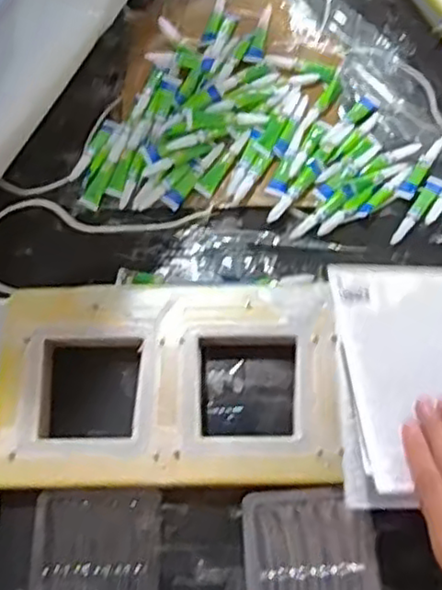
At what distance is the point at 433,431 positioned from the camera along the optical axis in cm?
44.2

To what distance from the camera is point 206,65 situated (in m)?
0.706

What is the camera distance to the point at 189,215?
68.0 cm

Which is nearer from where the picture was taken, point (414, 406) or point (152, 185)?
point (414, 406)

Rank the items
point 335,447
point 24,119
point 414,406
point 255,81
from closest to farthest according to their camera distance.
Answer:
point 414,406 < point 335,447 < point 24,119 < point 255,81

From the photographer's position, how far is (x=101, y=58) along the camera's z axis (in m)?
0.738

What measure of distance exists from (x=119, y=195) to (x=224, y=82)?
0.163m

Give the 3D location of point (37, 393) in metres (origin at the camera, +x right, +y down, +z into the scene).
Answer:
(-0.156, 0.082, 0.604)

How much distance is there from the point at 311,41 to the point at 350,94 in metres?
0.079

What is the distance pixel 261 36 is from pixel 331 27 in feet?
0.274

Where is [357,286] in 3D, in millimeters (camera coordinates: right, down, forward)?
(105, -8, 517)

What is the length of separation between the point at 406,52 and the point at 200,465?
49.4cm

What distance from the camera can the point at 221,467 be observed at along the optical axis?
1.894 feet

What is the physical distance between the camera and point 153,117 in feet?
2.303

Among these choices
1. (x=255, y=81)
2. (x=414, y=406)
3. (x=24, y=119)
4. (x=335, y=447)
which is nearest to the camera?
(x=414, y=406)

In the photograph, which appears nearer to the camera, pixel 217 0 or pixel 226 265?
pixel 226 265

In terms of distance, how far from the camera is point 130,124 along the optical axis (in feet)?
2.307

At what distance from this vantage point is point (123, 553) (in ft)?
1.931

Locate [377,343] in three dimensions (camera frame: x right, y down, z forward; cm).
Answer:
(11.5, 3.4, 49.4)

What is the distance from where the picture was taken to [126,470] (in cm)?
58.0

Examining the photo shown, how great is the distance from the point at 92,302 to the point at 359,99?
35.1 centimetres

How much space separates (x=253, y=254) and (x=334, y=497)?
0.787 ft

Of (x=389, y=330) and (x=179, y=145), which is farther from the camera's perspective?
(x=179, y=145)
